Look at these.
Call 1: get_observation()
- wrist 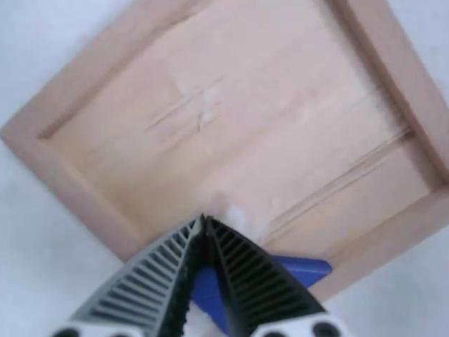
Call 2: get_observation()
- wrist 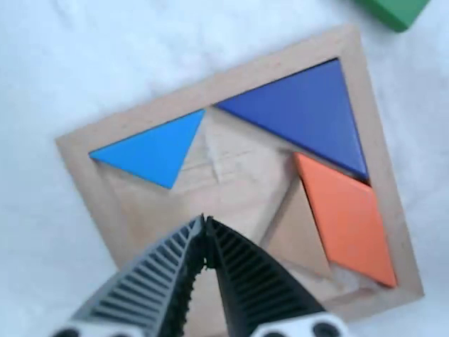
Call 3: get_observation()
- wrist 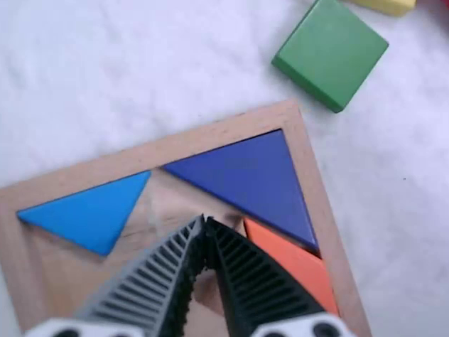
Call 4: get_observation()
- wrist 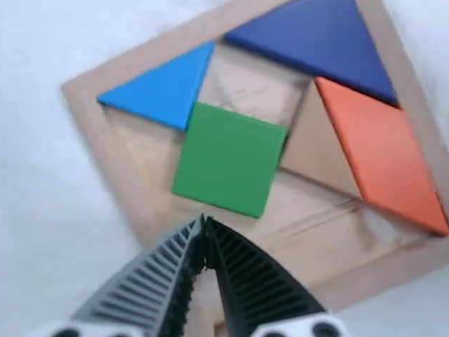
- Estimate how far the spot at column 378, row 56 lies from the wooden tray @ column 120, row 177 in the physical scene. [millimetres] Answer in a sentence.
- The distance is about 104 millimetres.
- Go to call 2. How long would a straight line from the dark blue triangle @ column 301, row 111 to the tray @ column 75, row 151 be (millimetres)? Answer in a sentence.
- I'd say 89 millimetres.
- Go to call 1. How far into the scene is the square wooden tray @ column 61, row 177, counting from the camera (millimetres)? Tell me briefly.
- Somewhere near 119 millimetres.
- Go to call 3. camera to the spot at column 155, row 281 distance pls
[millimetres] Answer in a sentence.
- The depth is 93 millimetres.
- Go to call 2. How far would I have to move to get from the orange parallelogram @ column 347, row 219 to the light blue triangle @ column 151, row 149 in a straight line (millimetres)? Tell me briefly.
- Roughly 84 millimetres.
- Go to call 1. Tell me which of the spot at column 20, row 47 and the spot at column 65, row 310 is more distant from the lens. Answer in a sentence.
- The spot at column 65, row 310 is further.
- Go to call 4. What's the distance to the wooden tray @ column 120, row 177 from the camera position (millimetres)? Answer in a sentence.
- The camera is 122 millimetres from the wooden tray @ column 120, row 177.
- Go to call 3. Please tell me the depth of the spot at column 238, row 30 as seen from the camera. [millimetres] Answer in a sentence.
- I'd say 134 millimetres.
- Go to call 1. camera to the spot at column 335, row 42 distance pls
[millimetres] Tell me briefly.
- 107 millimetres, roughly.
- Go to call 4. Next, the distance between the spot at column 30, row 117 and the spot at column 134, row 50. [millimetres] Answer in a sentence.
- It comes to 50 millimetres.
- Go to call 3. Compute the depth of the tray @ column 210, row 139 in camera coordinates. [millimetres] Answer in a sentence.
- It's 123 millimetres away.
